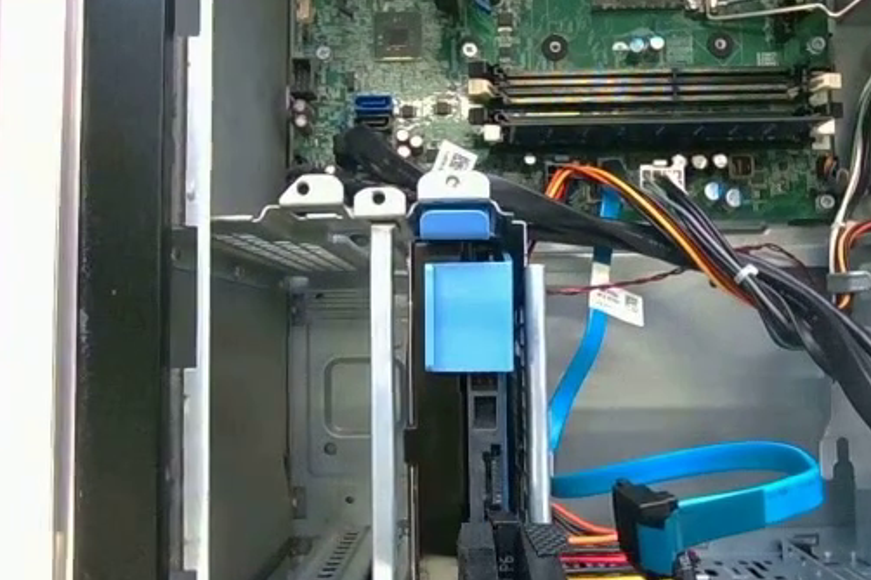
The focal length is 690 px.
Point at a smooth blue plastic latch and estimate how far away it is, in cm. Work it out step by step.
Location: (471, 294)
Opposite edges: (468, 263), (470, 373)
Size in the image = √((470 − 468)² + (373 − 263)²) = 110 px
Physical size ≈ 2.6 cm
Depth = focal length × physical size ÷ size in the image = 690 × 2.6 ÷ 110 = 16.3 cm
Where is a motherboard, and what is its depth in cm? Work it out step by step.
Location: (497, 16)
Opposite edges: (294, 45), (830, 45)
Size in the image = 830 − 294 = 536 px
Physical size ≈ 24.3 cm
Depth = focal length × physical size ÷ size in the image = 690 × 24.3 ÷ 536 = 31.3 cm
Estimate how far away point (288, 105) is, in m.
0.299
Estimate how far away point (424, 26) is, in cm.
31.3
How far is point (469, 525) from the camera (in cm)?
15.7
